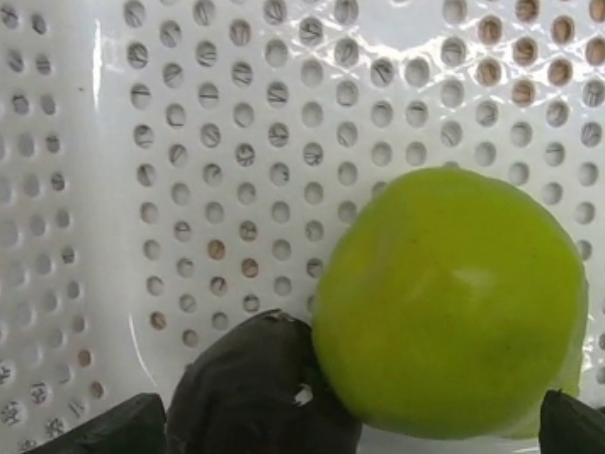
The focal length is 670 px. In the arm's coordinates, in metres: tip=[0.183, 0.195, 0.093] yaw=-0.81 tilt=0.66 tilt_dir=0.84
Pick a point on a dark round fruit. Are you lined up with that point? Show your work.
Dark round fruit: pixel (264, 437)
Where the gripper would land, going straight down: (357, 385)
Gap right in the image ≈ -0.024 m
Gap up in the image ≈ -0.015 m
Image right, in the arm's axes = (cos(yaw), sin(yaw)) = (cos(-0.81), sin(-0.81)) = (0.689, -0.724)
Image up, in the arm's axes = (-sin(yaw), cos(yaw)) = (0.724, 0.689)
Move = gap right × image right + gap up × image up = -0.024 × (0.689, -0.724) + (-0.015) × (0.724, 0.689) = (-0.027, 0.007) m
Goal = tip + move = (0.183, 0.195) + (-0.027, 0.007) = (0.156, 0.202) m
Length of the move = √((-0.027)² + 0.007²) = 0.028 m
Lined up (within 0.02 m)? 0.028 ≥ 0.02, so no
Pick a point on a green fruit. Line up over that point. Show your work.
Green fruit: pixel (449, 322)
Where the gripper would land, going straight down: (357, 385)
Gap right in the image ≈ 0.021 m
Gap up in the image ≈ 0.019 m
Image right, in the arm's axes = (cos(yaw), sin(yaw)) = (cos(-0.81), sin(-0.81)) = (0.689, -0.724)
Image up, in the arm's axes = (-sin(yaw), cos(yaw)) = (0.724, 0.689)
Move = gap right × image right + gap up × image up = 0.021 × (0.689, -0.724) + 0.019 × (0.724, 0.689) = (0.028, -0.002) m
Goal = tip + move = (0.183, 0.195) + (0.028, -0.002) = (0.211, 0.193) m
Length of the move = √(0.028² + (-0.002)²) = 0.028 m
Lined up to begin with (within 0.02 m)? 0.028 ≥ 0.02, so no
